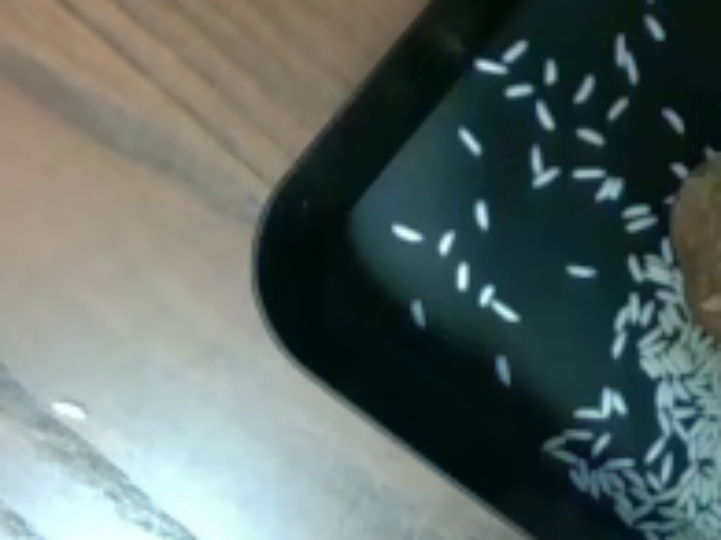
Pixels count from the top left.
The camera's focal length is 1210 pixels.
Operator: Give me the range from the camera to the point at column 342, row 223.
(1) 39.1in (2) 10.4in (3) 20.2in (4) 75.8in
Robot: (2)
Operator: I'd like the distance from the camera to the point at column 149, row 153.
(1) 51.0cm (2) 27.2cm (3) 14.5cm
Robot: (2)
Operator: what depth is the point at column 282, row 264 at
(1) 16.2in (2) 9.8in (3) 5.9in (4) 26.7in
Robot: (2)
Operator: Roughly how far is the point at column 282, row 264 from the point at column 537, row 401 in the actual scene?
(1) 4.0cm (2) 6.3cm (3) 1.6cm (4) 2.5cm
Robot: (2)
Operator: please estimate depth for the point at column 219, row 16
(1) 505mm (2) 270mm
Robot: (2)
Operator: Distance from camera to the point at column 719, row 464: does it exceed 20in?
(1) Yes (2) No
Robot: (2)
